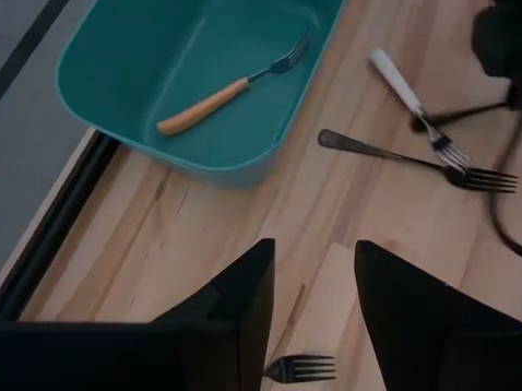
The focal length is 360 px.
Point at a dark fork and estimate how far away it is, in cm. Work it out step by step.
Position in the image: (482, 179)
Edges: (318, 140), (513, 188)
Apparent size = √((513 − 318)² + (188 − 140)²) = 201 px
Actual size ≈ 21.6 cm
Distance = focal length × actual size / apparent size = 360 × 21.6 / 201 = 38.7 cm
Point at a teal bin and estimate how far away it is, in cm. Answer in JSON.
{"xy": [159, 50], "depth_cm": 37.6}
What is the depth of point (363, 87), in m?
0.403
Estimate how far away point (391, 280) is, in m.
0.078
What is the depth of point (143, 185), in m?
0.373
